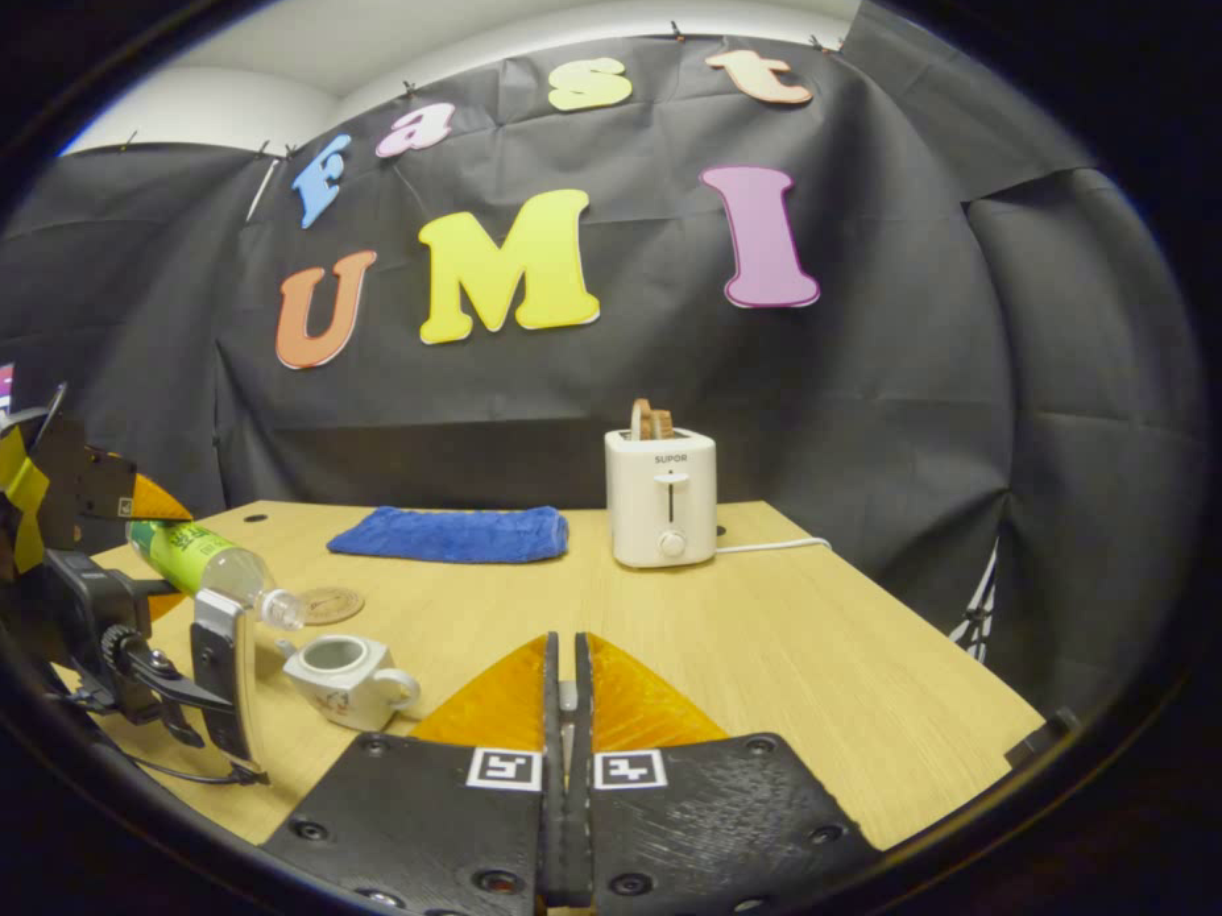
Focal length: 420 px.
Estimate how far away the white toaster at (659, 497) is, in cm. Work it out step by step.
Physical size ≈ 12.7 cm
Opposite edges: (606, 499), (716, 496)
Apparent size = sqrt((716 - 606)^2 + (499 - 496)^2) = 110 px
Depth = focal length * physical size / apparent size = 420 * 12.7 / 110 = 48.5 cm
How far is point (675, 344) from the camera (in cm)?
63.8
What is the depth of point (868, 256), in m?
0.502
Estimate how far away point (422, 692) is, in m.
0.245
